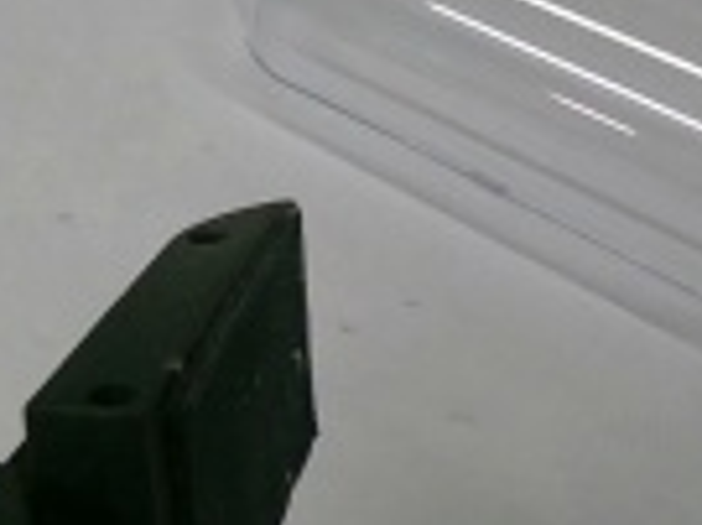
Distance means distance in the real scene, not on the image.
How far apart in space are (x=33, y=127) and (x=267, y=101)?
0.041 m

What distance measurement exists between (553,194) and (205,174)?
57mm

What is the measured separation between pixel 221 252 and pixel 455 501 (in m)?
0.071

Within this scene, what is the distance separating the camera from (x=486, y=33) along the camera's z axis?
20.0 cm

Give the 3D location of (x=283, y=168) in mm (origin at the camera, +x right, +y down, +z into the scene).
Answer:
(-10, -15, 189)

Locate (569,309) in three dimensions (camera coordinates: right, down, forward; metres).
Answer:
(0.032, 0.007, 0.163)

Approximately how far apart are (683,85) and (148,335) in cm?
13.1

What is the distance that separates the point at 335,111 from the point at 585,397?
70 mm

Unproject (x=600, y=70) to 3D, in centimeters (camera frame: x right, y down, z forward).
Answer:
(4.3, -3.3, 19.0)

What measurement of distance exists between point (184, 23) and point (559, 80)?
7.1 cm

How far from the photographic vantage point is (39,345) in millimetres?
177

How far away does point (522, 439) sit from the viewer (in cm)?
15.2

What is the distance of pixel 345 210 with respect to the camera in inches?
7.15

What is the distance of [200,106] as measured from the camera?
201 mm

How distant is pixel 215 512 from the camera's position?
0.076 m

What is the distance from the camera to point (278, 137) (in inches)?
7.61

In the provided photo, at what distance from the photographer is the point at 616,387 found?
0.154 meters

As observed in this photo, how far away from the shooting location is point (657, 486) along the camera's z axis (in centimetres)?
14.4
